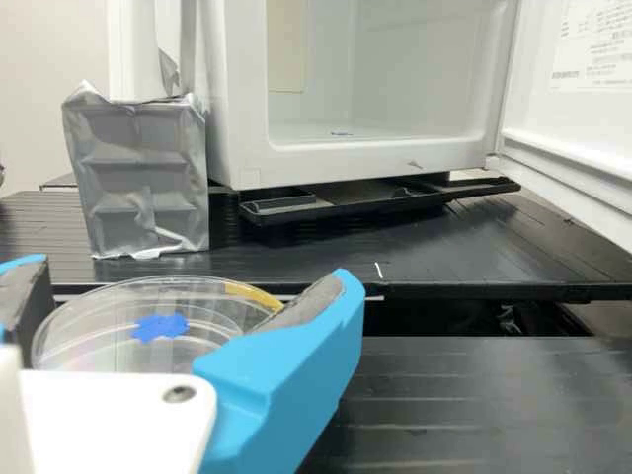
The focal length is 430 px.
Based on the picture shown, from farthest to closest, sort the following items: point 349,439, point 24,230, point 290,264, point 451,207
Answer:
point 451,207 > point 24,230 > point 290,264 > point 349,439

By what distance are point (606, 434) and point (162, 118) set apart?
0.30m

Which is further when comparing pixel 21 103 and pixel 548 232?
pixel 21 103

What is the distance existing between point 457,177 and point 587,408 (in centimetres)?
38.8

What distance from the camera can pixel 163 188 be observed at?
1.050ft

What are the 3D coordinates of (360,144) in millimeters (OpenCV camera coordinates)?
(39, -88, 412)

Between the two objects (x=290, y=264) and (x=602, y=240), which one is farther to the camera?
(x=602, y=240)

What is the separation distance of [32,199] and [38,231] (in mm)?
127

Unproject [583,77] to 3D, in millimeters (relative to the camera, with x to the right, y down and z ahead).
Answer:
(186, -113, 308)

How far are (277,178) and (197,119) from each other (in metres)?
0.09

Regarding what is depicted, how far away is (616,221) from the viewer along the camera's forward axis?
0.26 meters

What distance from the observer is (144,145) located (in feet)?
1.01

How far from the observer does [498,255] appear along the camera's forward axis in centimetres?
33.6

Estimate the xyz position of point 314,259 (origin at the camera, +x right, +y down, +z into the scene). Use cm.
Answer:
(-0.4, 1.7, 32.7)

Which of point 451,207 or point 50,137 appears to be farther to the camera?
point 50,137

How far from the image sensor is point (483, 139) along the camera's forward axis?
49.2 cm

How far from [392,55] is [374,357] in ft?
1.68

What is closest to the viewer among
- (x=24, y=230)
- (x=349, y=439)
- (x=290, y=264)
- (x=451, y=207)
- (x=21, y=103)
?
(x=349, y=439)

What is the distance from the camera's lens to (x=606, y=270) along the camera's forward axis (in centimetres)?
30.9

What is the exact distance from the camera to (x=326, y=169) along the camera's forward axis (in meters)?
0.40

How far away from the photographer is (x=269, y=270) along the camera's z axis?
30.9cm

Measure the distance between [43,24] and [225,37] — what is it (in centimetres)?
56.9

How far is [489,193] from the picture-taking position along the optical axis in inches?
18.34
